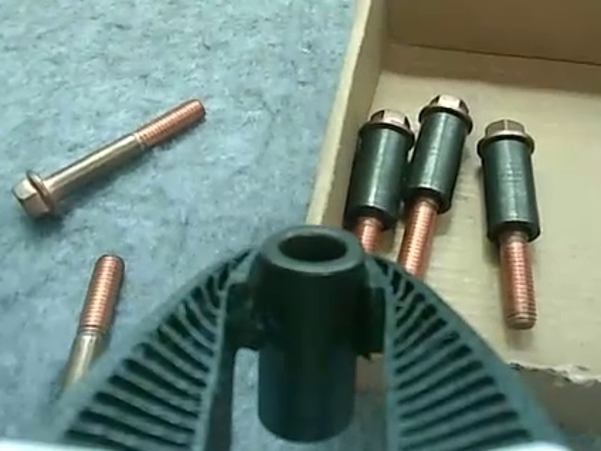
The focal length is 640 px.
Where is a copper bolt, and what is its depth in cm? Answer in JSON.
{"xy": [37, 193], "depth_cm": 22.4}
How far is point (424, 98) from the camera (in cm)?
26.7
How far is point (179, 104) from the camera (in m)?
0.27
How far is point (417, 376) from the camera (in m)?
0.09
